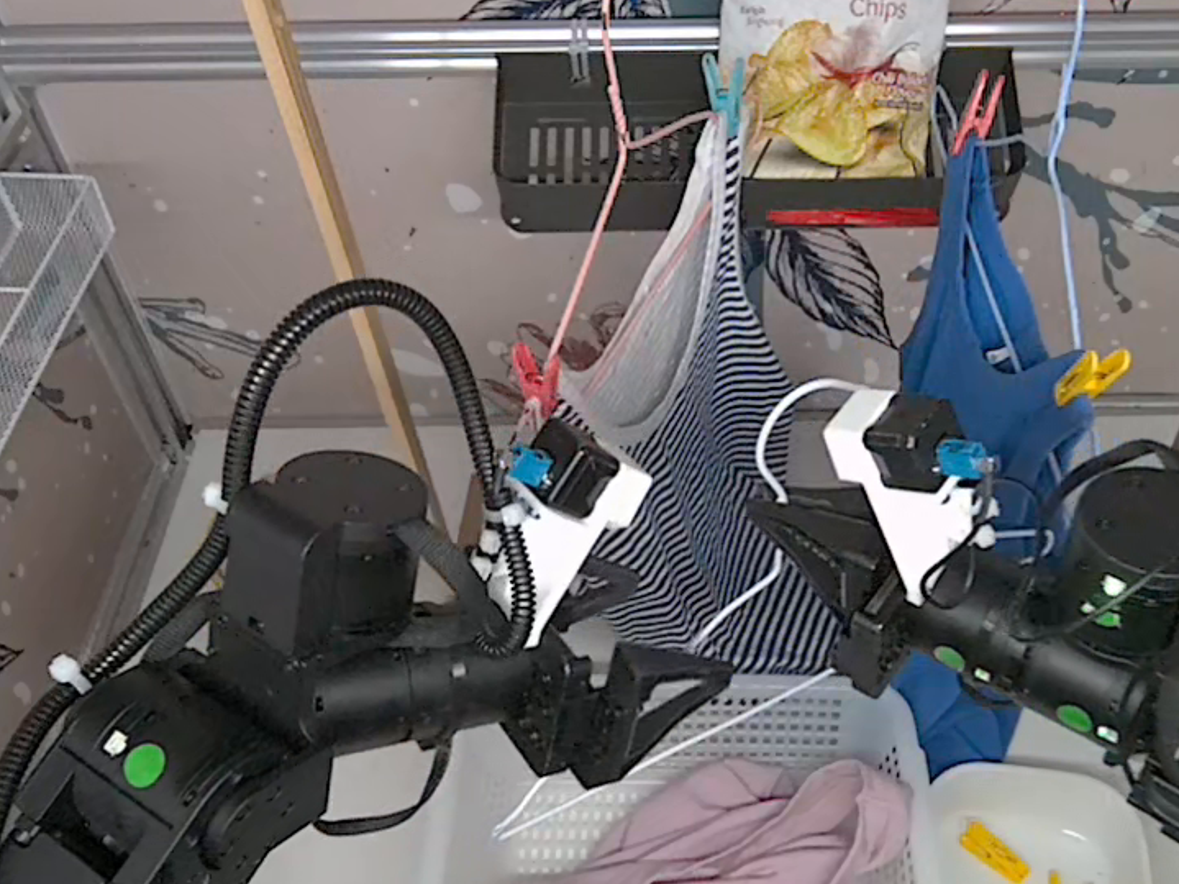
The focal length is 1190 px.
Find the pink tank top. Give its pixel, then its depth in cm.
(743, 876), 86.1 cm
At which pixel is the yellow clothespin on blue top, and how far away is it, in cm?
(1091, 381), 64.2 cm
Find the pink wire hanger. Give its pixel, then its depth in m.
(619, 156), 0.697 m
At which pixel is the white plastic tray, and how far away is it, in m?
(1040, 879), 0.918 m
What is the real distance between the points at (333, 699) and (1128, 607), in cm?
30.7
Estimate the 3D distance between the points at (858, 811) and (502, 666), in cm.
40.0
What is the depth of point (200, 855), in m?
0.41
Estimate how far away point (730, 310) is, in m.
0.93
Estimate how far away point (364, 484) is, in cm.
45.8
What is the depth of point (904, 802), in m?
0.84
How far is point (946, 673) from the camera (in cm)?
53.1
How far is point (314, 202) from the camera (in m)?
0.75
